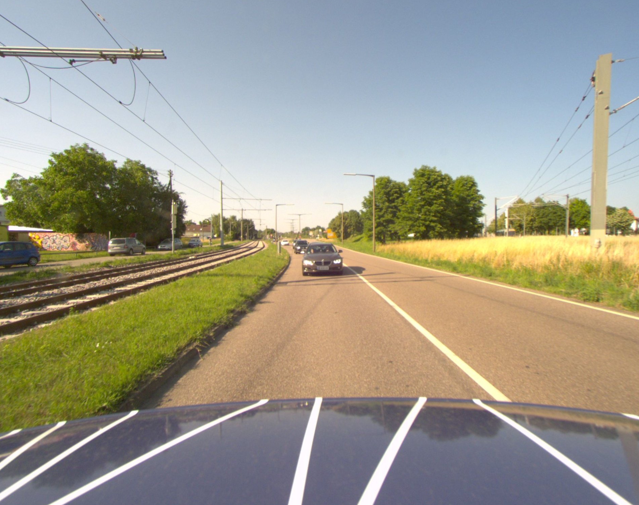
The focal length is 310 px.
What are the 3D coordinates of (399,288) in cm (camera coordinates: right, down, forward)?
(248, 112, 963)

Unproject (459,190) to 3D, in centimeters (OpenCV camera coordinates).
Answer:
(2063, -909, 4505)

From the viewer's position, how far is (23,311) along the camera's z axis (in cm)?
701

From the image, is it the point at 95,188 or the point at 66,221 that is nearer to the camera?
the point at 95,188

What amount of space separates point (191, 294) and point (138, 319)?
2.46 meters

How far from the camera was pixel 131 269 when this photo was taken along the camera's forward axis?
16940 mm

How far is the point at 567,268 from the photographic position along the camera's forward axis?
32.0 feet

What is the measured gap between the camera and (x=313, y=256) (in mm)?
13887

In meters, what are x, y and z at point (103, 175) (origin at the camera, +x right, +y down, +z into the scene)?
(-26.40, -9.36, 37.24)

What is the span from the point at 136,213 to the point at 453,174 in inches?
1876

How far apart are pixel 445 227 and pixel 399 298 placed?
34.8 metres

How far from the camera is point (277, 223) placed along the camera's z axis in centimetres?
6319

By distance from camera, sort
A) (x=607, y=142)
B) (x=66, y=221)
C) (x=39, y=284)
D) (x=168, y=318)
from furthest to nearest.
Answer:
1. (x=66, y=221)
2. (x=39, y=284)
3. (x=607, y=142)
4. (x=168, y=318)

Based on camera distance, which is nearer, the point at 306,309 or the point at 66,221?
the point at 306,309

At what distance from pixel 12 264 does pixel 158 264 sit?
280 inches

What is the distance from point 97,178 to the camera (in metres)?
38.5

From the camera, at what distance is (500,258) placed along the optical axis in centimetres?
1287

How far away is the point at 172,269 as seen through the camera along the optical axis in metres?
16.2

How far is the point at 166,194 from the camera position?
4426 centimetres

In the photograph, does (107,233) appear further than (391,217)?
No

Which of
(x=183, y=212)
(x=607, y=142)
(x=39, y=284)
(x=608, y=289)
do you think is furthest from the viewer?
(x=183, y=212)

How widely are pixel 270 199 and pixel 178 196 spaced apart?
1482cm

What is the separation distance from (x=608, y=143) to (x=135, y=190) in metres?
44.8
